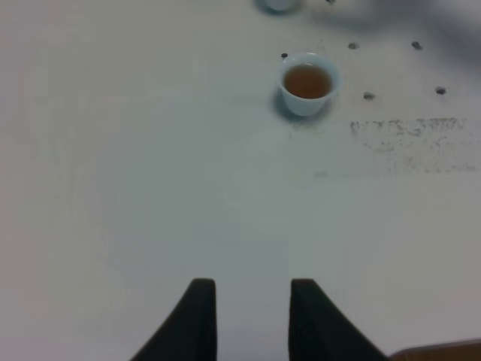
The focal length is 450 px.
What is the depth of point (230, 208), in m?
0.38
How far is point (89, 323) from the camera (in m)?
0.33
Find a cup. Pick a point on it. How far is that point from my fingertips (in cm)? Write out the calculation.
Where the fingertips would meet: pixel (257, 294), depth ≈ 12.4 cm
Cup: pixel (303, 107), depth ≈ 40.6 cm
Forward = object depth − fingertip depth = 40.6 − 12.4 = 28.2 cm
Right of the fingertips ≈ 4.9 cm
Down from the fingertips ≈ -9.8 cm
Straight-line distance = √(forward² + right² + down²) = √(28.2² + 4.9² + (-9.8)²) = 30.3 cm
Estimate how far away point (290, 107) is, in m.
0.42
